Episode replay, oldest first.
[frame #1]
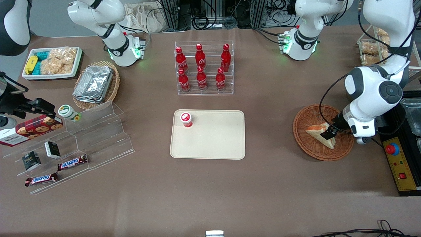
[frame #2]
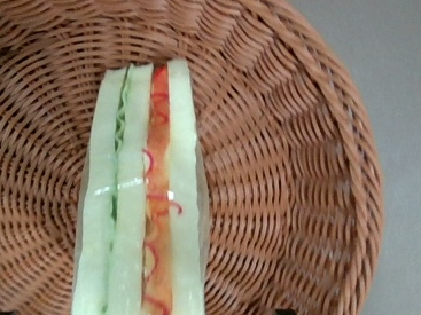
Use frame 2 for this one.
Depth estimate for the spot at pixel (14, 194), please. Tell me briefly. I'd say 26.3 cm.
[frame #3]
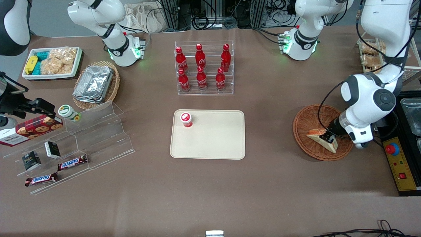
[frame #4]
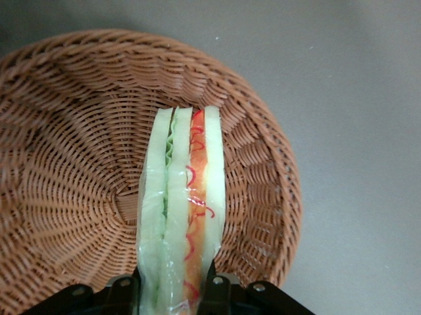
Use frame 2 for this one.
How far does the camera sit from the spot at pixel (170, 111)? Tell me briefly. Roughly 22.3 cm.
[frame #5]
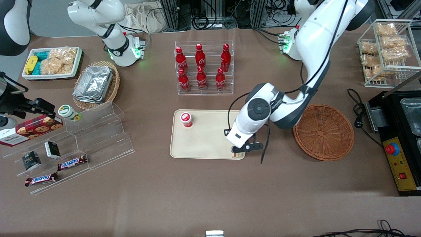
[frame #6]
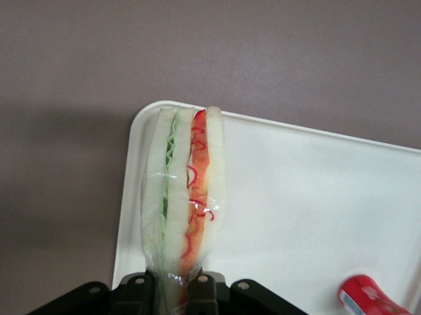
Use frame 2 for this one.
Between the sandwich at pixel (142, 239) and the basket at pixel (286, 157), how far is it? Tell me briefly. They're about 10.9 cm apart.
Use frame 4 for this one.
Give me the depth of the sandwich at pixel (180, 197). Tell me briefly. Somewhere near 13.3 cm.
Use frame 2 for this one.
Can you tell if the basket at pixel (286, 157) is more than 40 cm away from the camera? No
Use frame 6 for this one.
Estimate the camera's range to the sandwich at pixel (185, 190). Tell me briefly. I'd say 13.0 cm.
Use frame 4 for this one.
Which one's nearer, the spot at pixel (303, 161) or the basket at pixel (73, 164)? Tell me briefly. Pretty sure it's the basket at pixel (73, 164).
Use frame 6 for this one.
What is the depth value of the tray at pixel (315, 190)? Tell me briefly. 29.4 cm or so.
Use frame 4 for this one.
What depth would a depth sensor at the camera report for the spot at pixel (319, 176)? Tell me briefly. It's roughly 27.3 cm from the lens.
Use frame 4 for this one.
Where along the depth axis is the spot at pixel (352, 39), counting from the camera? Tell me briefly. Somewhere near 25.3 cm.
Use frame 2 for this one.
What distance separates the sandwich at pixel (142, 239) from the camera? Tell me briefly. Approximately 20.0 cm.
